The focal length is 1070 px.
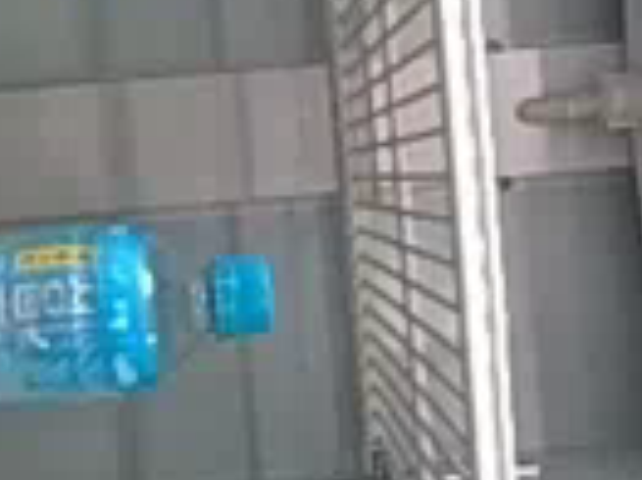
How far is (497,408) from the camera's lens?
0.370 meters

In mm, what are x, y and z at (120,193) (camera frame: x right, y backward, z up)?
(-130, -688, 30)

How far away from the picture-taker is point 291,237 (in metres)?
0.714

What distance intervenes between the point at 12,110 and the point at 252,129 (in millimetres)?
154

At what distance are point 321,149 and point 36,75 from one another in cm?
19.2

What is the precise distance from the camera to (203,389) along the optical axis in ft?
2.376

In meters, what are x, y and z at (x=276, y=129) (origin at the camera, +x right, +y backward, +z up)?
(-0.029, -0.693, 0.072)

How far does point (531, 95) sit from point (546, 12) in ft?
0.200

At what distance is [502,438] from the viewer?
1.221ft

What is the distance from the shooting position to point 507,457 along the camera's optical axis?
0.372 m

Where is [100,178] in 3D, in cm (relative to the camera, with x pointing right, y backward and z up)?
(-14.2, -68.7, 4.0)

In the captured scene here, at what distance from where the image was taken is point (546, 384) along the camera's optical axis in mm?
732

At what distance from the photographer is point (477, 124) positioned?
36.4 cm

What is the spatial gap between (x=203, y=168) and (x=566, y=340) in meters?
0.272

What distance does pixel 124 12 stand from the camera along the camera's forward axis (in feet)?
2.280

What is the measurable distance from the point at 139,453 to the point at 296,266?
165mm

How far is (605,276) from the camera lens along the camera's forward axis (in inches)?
28.64
